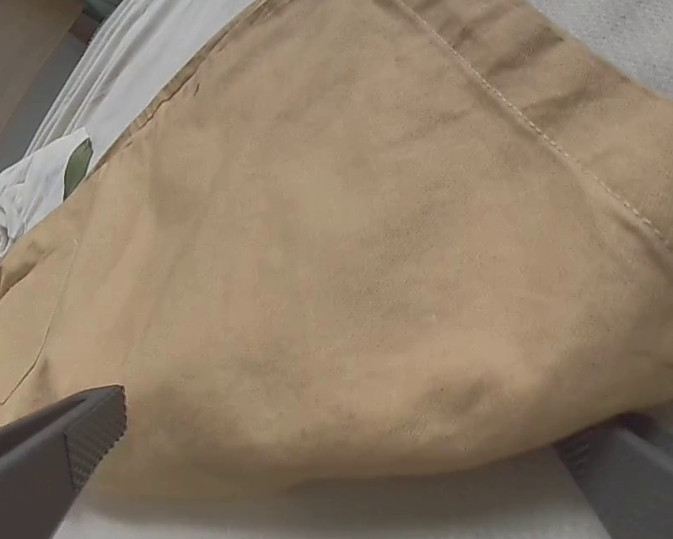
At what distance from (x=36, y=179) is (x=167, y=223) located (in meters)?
0.405

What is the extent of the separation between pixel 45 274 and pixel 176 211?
163 mm

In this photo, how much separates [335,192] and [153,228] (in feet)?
0.347

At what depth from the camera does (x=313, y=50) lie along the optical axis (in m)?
0.164

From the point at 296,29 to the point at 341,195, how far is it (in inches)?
4.65

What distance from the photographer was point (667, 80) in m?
0.076

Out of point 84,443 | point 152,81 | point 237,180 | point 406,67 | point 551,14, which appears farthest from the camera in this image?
point 152,81

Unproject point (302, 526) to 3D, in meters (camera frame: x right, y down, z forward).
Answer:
(-0.008, 0.067, 0.108)

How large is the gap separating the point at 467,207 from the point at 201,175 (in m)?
0.117

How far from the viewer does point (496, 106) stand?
95mm

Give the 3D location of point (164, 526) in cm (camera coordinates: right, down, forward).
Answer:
(-6.0, 9.4, 14.4)

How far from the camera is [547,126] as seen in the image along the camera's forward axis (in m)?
0.085

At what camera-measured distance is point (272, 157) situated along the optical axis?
0.138 m

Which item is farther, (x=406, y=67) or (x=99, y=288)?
(x=99, y=288)

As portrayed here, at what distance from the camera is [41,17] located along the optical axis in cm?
95.6

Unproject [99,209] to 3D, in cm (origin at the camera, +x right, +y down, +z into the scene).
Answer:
(-14.2, -3.1, 24.1)

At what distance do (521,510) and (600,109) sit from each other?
0.262 ft

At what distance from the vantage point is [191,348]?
0.349ft

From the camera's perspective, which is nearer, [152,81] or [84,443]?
[84,443]

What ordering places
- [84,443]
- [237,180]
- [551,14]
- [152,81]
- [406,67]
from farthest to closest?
[152,81] > [237,180] > [406,67] > [551,14] > [84,443]

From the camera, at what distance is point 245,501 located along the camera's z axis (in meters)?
0.122

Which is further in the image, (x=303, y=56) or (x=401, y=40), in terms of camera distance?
(x=303, y=56)

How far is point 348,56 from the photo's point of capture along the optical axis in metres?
0.145
